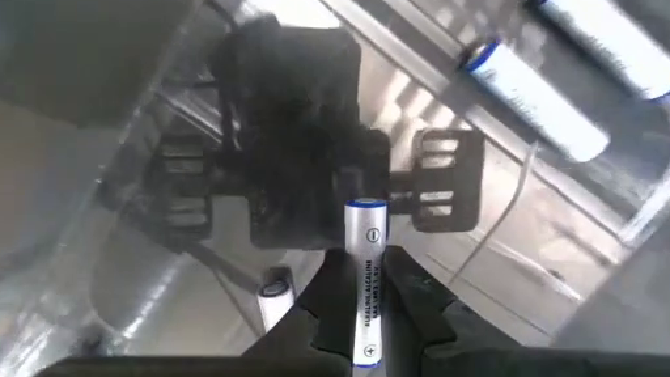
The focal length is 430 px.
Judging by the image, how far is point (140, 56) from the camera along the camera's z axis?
0.369 ft

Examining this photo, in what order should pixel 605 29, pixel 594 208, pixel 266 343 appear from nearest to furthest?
pixel 266 343, pixel 605 29, pixel 594 208

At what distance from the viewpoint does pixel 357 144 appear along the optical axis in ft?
0.401

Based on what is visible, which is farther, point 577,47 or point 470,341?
point 577,47

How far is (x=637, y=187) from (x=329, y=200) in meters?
0.094

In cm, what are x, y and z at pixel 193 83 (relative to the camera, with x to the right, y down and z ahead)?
(-3.9, -2.9, 11.5)

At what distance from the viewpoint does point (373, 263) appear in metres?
0.099

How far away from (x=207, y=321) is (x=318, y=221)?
49mm

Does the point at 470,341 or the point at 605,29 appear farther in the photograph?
the point at 605,29

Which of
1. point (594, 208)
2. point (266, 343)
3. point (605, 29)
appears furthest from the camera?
point (594, 208)

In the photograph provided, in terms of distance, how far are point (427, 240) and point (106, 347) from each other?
10.9 cm

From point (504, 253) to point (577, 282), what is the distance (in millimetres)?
28

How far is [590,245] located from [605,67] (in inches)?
2.14

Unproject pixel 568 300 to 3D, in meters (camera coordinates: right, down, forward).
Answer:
(0.076, 0.037, 0.141)

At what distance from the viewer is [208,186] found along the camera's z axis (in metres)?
0.122

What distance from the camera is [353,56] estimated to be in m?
0.116

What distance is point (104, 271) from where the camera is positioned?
0.125 meters

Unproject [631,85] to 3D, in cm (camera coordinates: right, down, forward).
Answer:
(8.0, -2.8, 11.9)

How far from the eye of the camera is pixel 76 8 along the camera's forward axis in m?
0.108

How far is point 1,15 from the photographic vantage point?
10.7 cm

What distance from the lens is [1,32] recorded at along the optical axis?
0.354ft

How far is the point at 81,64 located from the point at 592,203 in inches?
6.05

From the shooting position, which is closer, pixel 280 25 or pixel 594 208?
pixel 280 25
